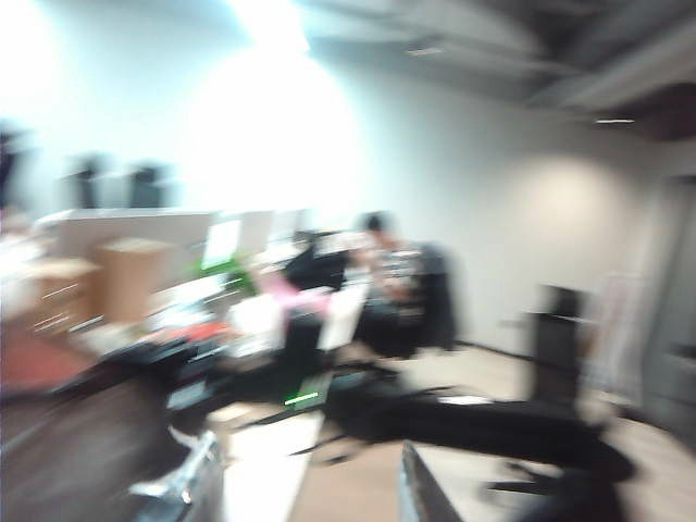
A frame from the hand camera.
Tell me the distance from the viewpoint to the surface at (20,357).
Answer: It's roughly 96.1 cm from the lens.
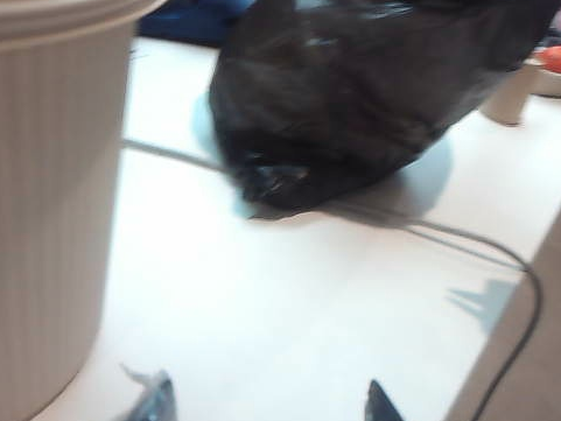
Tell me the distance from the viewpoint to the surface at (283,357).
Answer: It's roughly 38.8 cm from the lens.
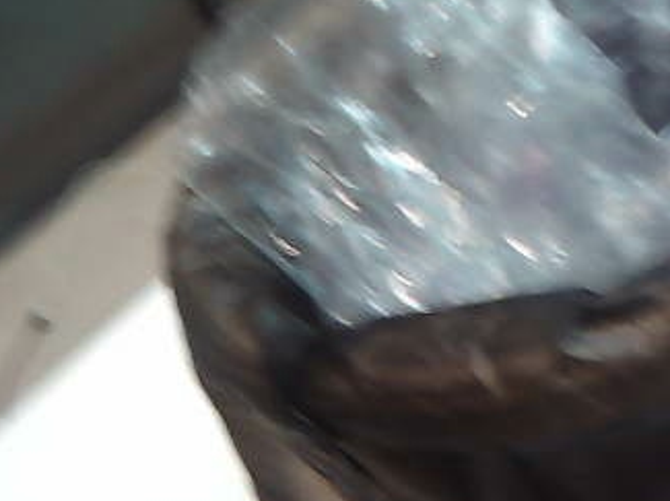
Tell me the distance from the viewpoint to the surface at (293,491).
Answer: It's roughly 27.7 cm from the lens.
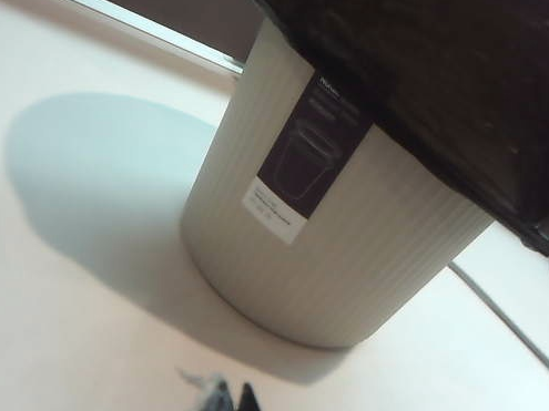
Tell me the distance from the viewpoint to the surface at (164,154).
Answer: It's roughly 47.3 cm from the lens.
